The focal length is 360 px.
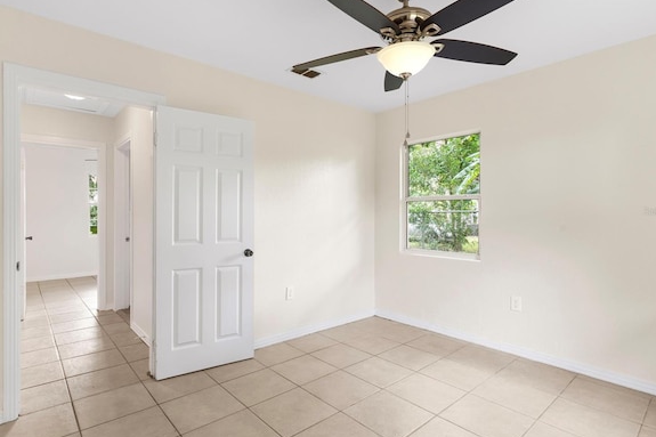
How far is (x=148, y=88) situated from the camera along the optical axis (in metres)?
2.74

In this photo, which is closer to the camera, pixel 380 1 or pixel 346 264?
pixel 380 1

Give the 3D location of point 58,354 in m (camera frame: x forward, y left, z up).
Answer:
(3.18, 2.37, -1.19)

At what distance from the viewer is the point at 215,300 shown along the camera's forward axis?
118 inches

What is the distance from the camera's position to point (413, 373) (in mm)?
2916

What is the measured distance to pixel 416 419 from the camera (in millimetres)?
2278

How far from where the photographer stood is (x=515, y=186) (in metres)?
3.29

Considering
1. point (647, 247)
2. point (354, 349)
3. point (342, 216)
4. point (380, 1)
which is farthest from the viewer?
point (342, 216)

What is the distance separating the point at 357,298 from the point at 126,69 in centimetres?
325

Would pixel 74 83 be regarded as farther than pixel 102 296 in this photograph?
No

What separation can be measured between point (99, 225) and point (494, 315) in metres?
4.62

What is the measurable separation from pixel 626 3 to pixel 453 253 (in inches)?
93.7

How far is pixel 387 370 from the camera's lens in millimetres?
2976

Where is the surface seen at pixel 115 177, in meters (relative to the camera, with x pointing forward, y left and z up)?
(4.48, 2.65, 0.52)

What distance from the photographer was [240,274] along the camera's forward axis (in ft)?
10.3

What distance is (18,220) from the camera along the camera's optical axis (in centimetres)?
223

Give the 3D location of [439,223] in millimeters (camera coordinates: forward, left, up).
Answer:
(3961, -1205, -47)

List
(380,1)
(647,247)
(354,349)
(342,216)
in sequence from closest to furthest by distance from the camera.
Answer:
1. (380,1)
2. (647,247)
3. (354,349)
4. (342,216)

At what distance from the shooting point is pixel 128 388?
8.54ft

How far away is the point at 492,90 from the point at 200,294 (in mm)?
3166

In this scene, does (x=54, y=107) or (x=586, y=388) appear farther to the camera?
(x=54, y=107)

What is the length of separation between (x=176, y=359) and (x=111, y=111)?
10.5ft

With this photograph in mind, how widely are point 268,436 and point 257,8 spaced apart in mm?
2529
